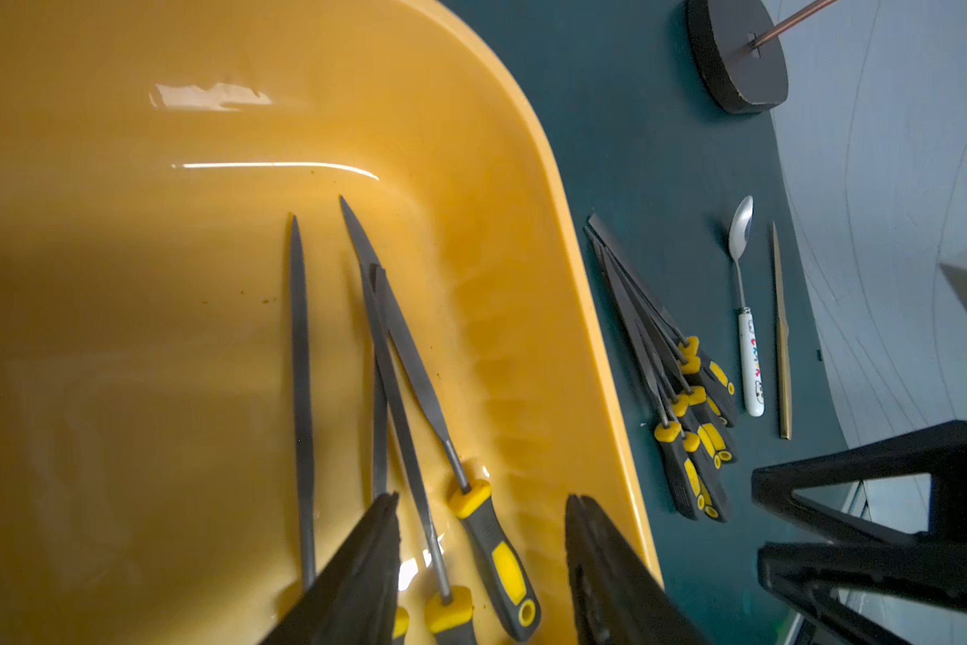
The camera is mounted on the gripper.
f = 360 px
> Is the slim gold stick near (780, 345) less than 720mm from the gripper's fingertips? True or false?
true
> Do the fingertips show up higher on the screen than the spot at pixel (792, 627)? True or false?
true
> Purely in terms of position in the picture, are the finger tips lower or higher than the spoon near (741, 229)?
lower
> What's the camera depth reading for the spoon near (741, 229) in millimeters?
319mm
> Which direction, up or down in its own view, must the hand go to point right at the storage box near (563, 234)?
up
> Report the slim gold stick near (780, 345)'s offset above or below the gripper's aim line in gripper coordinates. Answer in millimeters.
down 102mm
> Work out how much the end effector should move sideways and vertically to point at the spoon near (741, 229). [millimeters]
right 224mm and up 6mm
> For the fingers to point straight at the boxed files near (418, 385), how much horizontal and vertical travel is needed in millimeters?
left 27mm and up 3mm
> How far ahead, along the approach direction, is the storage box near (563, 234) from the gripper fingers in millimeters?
39mm
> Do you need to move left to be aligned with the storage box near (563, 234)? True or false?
false
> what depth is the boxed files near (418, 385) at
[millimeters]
138mm
